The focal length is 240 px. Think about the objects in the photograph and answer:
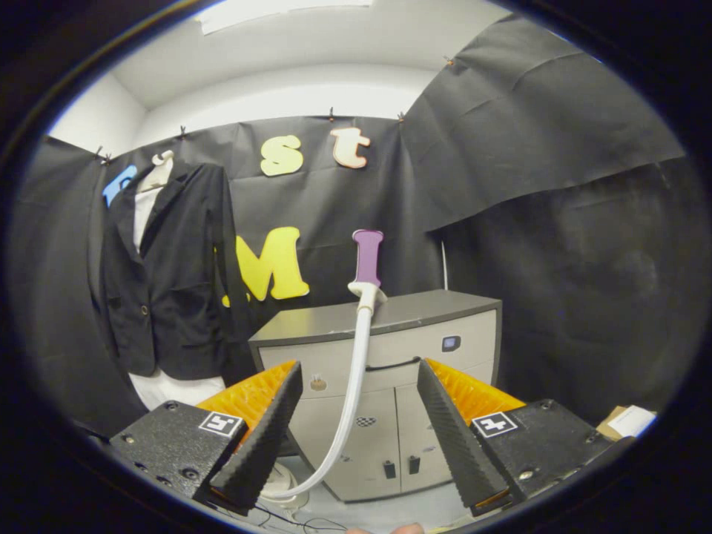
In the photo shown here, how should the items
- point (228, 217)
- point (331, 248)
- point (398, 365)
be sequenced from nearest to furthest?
point (398, 365)
point (228, 217)
point (331, 248)

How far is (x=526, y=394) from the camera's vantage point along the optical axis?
0.533 m

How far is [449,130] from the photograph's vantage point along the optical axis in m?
0.725

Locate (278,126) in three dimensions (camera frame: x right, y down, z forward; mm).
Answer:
(-409, -833, 978)

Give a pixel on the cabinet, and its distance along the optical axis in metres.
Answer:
(403, 348), 0.417 metres

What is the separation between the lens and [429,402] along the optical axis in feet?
0.352

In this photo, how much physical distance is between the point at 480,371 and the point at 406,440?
0.267 m

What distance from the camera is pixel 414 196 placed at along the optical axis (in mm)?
1014

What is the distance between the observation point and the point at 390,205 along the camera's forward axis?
3.437 ft

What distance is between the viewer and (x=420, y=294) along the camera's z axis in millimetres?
694

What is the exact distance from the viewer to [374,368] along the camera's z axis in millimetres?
410

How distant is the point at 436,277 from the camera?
39.00 inches

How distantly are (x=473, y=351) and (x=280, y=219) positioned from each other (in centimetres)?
87.8

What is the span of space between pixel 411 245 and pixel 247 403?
0.991m

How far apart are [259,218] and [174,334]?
0.668 meters

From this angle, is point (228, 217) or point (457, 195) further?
point (457, 195)

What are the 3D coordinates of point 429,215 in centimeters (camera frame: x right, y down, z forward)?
(30.9, -25.3, 96.3)

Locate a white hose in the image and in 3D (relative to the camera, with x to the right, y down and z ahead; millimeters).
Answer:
[352, 393], at (-7, 216, 310)

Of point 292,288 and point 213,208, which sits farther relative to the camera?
point 292,288
